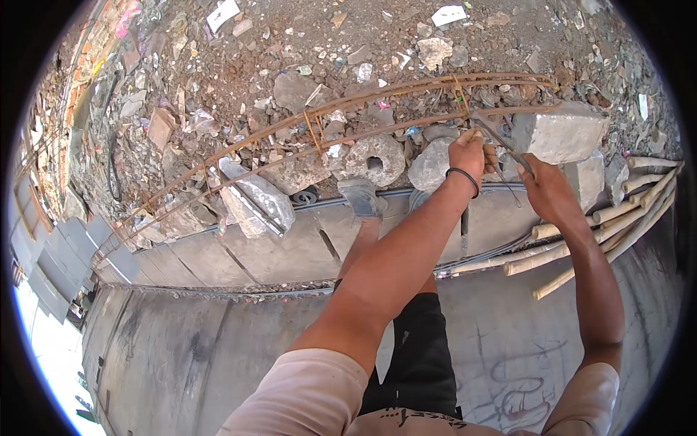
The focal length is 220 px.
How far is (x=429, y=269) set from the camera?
0.286m

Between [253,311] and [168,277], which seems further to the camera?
[168,277]

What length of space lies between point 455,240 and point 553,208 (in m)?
0.714

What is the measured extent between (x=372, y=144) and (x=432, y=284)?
1.412 ft

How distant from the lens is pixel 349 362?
17.4 cm

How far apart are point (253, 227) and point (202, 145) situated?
0.340m

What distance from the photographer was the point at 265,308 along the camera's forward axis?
58.25 inches

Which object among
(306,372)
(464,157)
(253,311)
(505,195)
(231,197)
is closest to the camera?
(306,372)

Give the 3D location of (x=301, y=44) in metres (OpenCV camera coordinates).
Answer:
(-0.105, -0.373, 0.343)

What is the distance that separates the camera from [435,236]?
28.1cm

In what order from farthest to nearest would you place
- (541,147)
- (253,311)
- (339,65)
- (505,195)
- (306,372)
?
1. (253,311)
2. (505,195)
3. (541,147)
4. (339,65)
5. (306,372)

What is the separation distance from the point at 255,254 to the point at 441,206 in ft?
3.443

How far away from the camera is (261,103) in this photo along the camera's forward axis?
1.502ft

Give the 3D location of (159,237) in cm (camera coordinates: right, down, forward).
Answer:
(-118.7, 8.3, 99.4)

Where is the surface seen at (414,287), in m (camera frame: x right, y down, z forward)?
(0.079, 0.081, 0.269)

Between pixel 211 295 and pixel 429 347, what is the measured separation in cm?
187.2

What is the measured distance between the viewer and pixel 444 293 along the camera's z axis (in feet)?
3.604

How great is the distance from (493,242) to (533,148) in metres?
0.640

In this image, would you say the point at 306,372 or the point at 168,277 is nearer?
the point at 306,372

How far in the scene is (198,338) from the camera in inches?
55.10

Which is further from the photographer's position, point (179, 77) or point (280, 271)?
point (280, 271)

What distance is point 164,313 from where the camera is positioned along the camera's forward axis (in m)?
1.823

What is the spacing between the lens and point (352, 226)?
918mm
